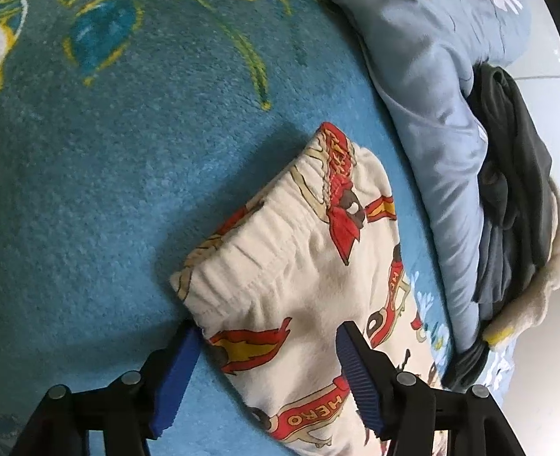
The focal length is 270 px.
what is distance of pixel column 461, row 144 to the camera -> It's about 18.9cm away.
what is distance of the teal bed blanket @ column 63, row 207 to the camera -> It's about 7.6cm away.
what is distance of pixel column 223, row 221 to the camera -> It's about 11.8cm away.
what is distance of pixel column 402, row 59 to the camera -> It's about 16.1cm away.
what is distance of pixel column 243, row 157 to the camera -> It's about 12.4cm away.
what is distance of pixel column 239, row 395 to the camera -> It's about 12.0cm away.
